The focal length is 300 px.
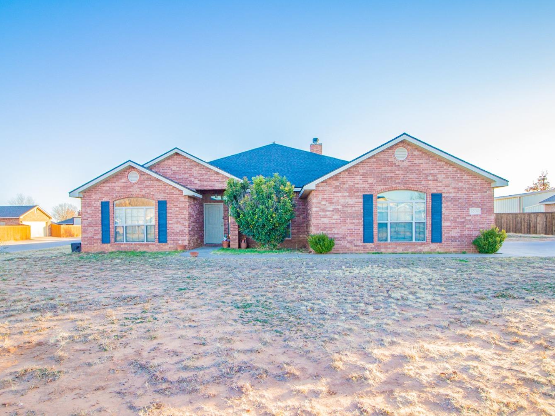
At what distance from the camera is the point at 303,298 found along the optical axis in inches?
234

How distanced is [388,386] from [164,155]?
15790 millimetres

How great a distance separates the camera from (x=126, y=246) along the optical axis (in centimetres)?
1463

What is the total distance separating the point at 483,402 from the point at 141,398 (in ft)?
9.52

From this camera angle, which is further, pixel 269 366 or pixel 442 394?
pixel 269 366

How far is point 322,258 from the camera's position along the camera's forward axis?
38.2ft

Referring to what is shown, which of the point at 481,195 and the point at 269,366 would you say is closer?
the point at 269,366

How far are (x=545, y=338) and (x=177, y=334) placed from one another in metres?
4.81

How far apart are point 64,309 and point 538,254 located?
1601 cm

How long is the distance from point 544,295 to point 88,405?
7.62 meters

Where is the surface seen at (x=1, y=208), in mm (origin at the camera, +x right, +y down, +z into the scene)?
(-39599, 3, 44225)

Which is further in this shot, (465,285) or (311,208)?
(311,208)

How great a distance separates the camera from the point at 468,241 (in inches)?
501

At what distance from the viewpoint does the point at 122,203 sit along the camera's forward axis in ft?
48.1

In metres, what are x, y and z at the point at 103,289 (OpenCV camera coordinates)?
(-4.00, 1.88, 7.01)

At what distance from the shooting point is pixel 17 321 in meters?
4.78

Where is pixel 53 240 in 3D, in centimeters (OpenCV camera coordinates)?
(-2501, 359, 3424)

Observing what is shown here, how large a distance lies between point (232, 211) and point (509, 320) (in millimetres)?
11299

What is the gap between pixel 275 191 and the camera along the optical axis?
1390cm

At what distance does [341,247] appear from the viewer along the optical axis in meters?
13.1

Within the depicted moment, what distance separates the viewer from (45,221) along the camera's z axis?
45.9 m

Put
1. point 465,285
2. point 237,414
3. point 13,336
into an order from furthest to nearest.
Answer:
point 465,285 → point 13,336 → point 237,414

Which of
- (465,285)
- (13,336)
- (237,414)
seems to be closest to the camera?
(237,414)
